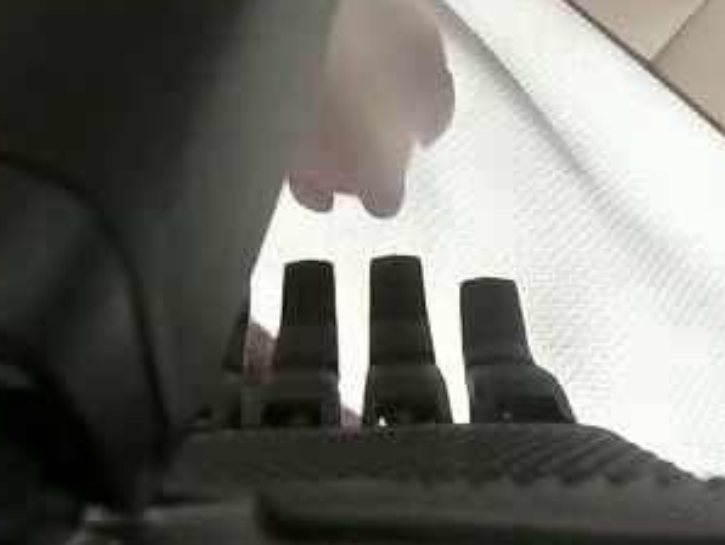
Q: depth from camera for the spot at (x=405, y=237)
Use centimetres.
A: 31.9 cm
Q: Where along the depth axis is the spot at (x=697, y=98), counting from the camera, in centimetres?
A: 37.6 cm
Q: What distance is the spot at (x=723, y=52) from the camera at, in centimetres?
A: 37.9 cm
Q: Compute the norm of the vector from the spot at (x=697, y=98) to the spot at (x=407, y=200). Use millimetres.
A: 162 mm
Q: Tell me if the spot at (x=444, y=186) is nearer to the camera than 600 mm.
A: yes
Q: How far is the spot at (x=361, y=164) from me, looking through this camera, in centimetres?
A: 32.2 cm
